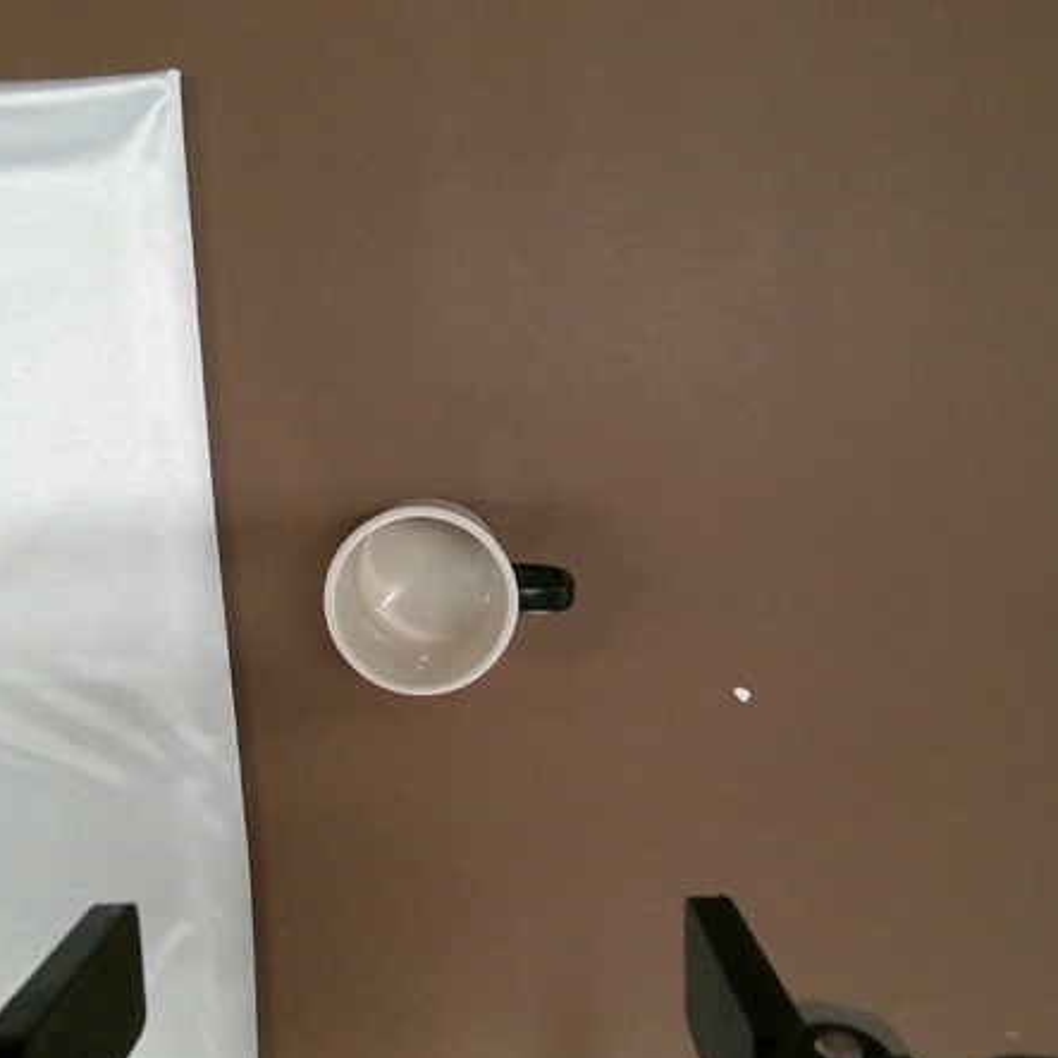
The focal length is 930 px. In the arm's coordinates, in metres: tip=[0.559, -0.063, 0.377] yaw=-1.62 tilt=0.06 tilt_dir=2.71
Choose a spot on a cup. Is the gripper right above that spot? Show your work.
Cup: at (426, 598)
Spot straight below the gripper: (465, 567)
Offset right in the image ≈ -0.023 m
Offset up in the image ≈ -0.018 m
Image right, in the arm's axes = (cos(yaw), sin(yaw)) = (cos(-1.62), sin(-1.62)) = (-0.049, -0.999)
Image up, in the arm's axes = (-sin(yaw), cos(yaw)) = (0.999, -0.049)
Move = offset right · image right + offset up · image up = -0.023 · (-0.049, -0.999) + (-0.018) · (0.999, -0.049) = (-0.017, 0.024) m
Goal = tip + move = (0.559, -0.063) + (-0.017, 0.024) = (0.542, -0.039) m
Distance to move = √((-0.017)² + 0.024²) = 0.029 m
Lined up (within 0.02 m)? 0.029 ≥ 0.02, so no
